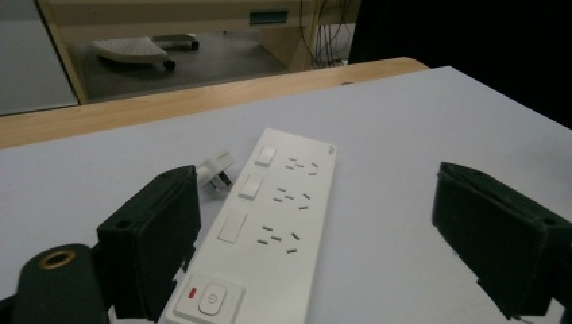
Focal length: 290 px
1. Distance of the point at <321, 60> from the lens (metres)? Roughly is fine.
~1.78 metres
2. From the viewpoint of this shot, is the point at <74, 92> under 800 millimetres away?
No
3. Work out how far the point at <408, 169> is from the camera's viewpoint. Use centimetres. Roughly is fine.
~35 centimetres
